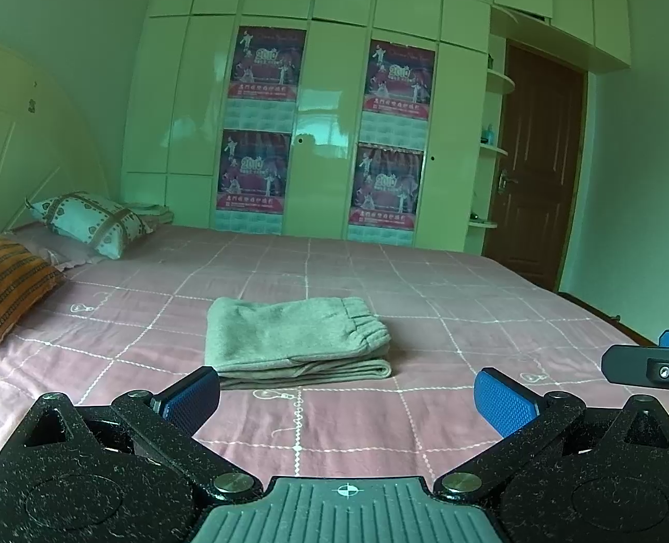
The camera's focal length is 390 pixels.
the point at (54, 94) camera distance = 1129 millimetres.
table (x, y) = Not in view.
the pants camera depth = 645 millimetres.
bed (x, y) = (453, 416)
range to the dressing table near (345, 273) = Not in this picture.
